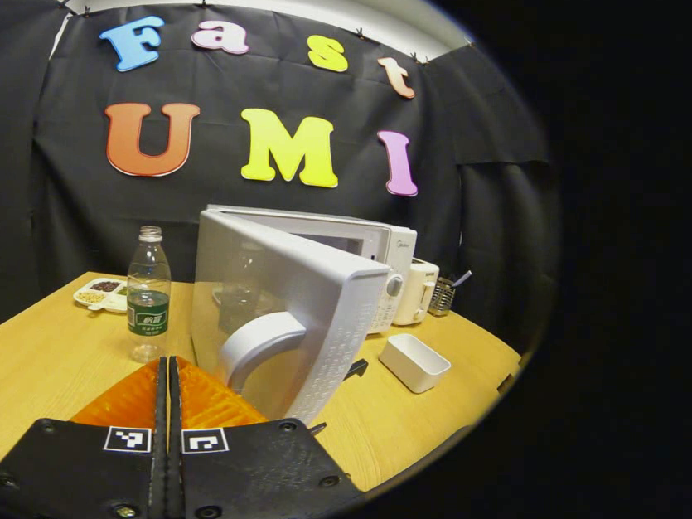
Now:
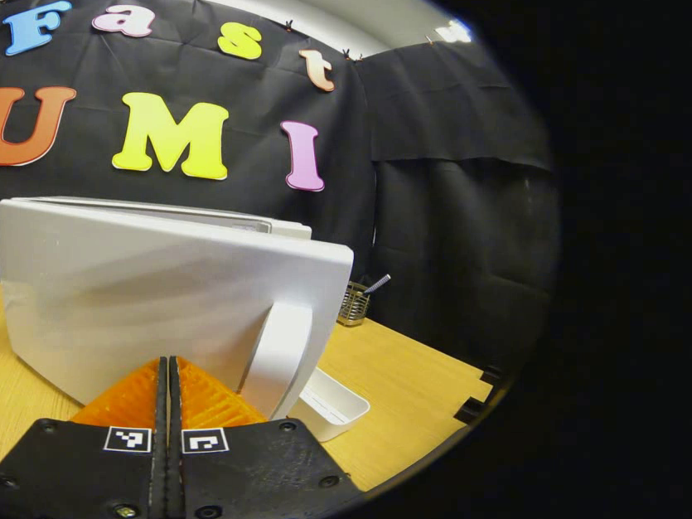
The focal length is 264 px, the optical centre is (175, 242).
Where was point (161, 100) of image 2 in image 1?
[274, 115]
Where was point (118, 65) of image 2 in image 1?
[228, 81]
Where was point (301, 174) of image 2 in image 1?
[398, 180]
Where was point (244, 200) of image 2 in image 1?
[353, 205]
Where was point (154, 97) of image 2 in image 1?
[268, 112]
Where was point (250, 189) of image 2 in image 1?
[358, 195]
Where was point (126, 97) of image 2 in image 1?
[244, 113]
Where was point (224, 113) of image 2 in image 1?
[329, 126]
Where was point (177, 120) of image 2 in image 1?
[291, 134]
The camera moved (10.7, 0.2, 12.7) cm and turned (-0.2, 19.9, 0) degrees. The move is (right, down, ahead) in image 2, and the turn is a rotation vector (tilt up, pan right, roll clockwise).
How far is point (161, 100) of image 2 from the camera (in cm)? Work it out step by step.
Match in image 1: (274, 115)
Lens distortion: too large to triangulate
Estimated depth ≈ 70.9 cm
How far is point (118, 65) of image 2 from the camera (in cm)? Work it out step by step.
Match in image 1: (228, 81)
Lens distortion: too large to triangulate
Estimated depth ≈ 65.4 cm
